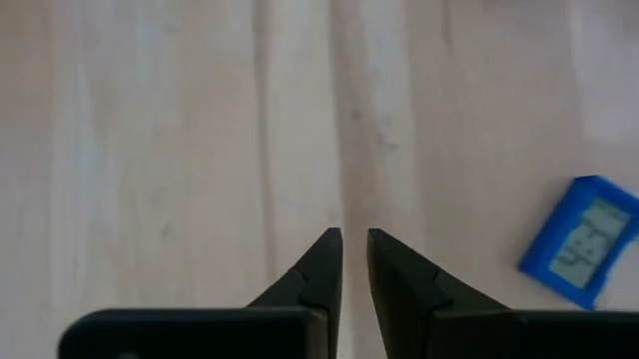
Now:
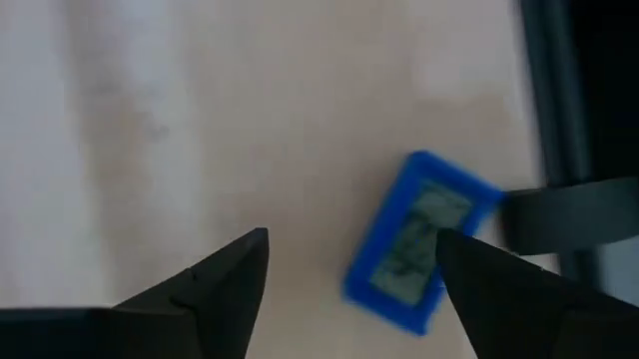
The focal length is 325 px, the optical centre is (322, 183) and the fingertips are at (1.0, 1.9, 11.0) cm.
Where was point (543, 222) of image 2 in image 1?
out of view
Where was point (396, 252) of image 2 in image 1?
[569, 248]
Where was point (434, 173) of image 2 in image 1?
[601, 192]
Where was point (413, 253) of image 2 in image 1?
[582, 249]
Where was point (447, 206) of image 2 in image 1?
[609, 217]
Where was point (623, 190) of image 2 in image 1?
out of view
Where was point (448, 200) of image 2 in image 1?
[610, 213]
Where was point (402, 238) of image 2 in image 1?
[573, 238]
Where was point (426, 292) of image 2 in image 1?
[593, 279]
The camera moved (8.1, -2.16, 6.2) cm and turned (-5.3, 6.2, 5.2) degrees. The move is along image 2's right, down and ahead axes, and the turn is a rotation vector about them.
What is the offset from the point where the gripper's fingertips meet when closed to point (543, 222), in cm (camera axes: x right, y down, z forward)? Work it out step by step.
Match in image 1: out of view, so can't triangulate
Depth by eye ≈ 12.2 cm
Right of the camera = (x - centre x) · depth / focal length = (543 - 322) · 12.2 / 325 = 8.3 cm
Down from the camera = (y - centre y) · depth / focal length = (222 - 183) · 12.2 / 325 = 1.5 cm
From the fingertips = (right, down, depth) - fingertips = (8.3, 1.5, 12.2) - (1.0, 1.9, 11.0) = (7.3, -0.4, 1.2) cm
Would closing now pinch that exact spot? no
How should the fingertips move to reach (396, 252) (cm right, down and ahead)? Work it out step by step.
Match in image 1: (569, 248)
Lens distortion: small
Without the rotation = (569, 248) rotated by (5.3, -6.2, -5.2) degrees = (518, 195)
Disparity in x = 518 - 396 = 122 px
Pixels from centre = 518 - 322 = 196 px
Depth = (focal length · move right - pixels from centre · move ahead) / disparity = (325 · 8.1 - 196 · 6.2) / 122 = (2632.5 - 1215.2) / 122 = 1417.3 / 122 = 11.6 cm
Right of the camera = (x - centre x) · depth / focal length = (396 - 322) · 11.6 / 325 = 2.6 cm
Down from the camera = (y - centre y) · depth / focal length = (252 - 183) · 11.6 / 325 = 2.5 cm
From the fingertips = (right, down, depth) - fingertips = (2.6, 2.5, 11.6) - (1.0, 1.9, 11.0) = (1.6, 0.6, 0.6) cm
Would closing now pinch that exact spot? yes
